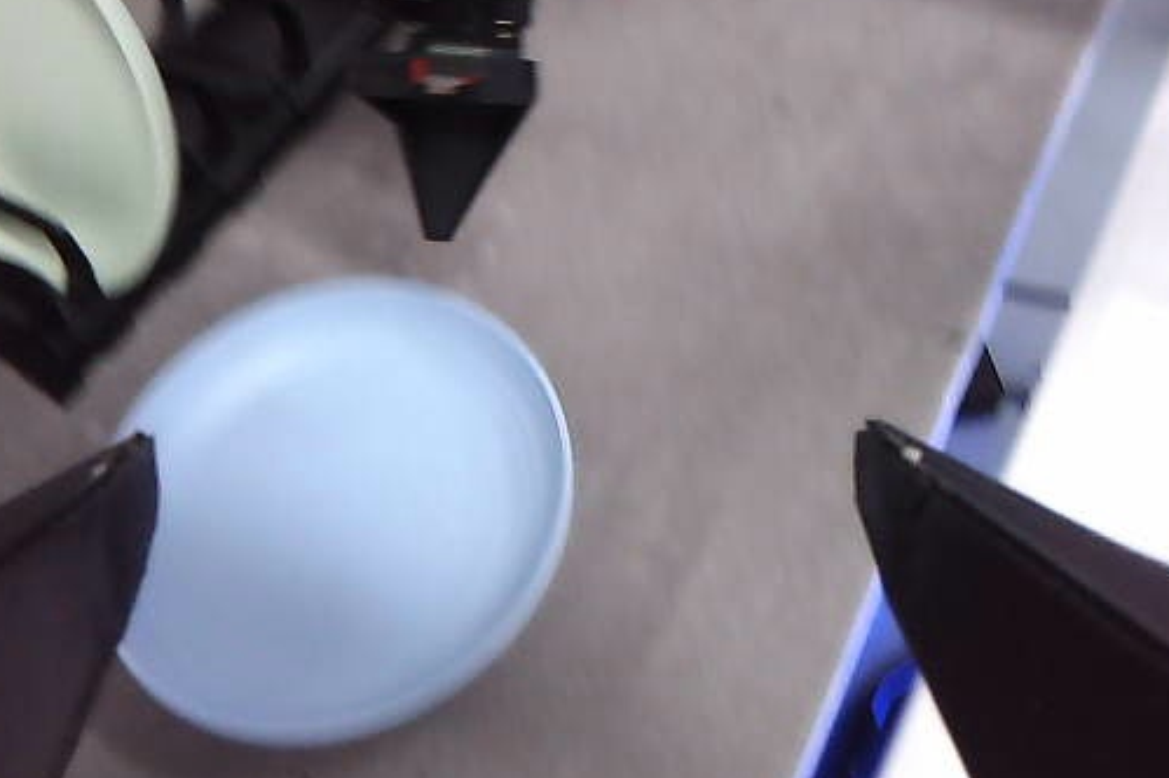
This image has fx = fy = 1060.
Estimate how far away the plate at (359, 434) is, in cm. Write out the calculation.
Real span ~ 19.6 cm
Edges: (346, 282), (346, 736)
Span in the image = 736 - 282 = 454 px
Depth = focal length * real span / span in the image = 1060 * 19.6 / 454 = 45.8 cm
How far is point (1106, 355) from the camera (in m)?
0.455
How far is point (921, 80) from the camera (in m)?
0.556
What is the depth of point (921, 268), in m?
0.488
